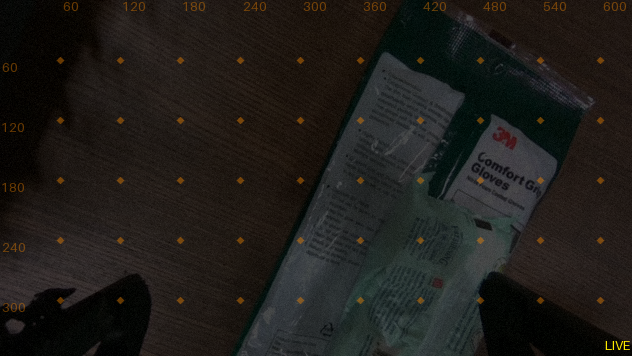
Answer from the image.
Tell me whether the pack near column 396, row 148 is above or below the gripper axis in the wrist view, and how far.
up 0.008m
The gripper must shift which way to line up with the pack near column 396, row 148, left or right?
right
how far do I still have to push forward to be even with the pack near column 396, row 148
roughly 0.099m
